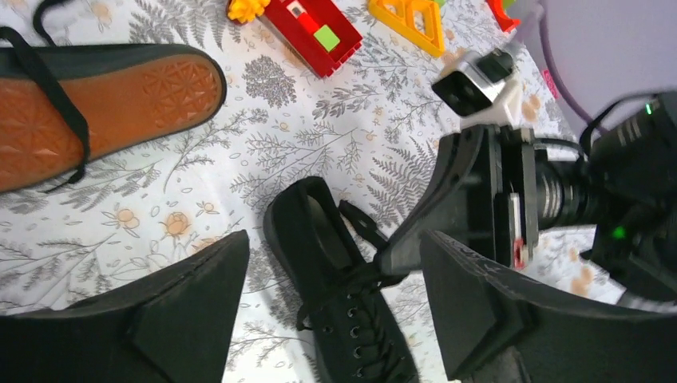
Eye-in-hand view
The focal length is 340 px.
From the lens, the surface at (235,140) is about 33.4 centimetres away.
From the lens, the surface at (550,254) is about 51.3 centimetres away.
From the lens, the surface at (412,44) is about 50.7 centimetres away.
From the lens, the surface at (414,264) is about 23.0 centimetres away.
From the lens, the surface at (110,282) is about 25.5 centimetres away.
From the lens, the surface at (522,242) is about 22.4 centimetres away.
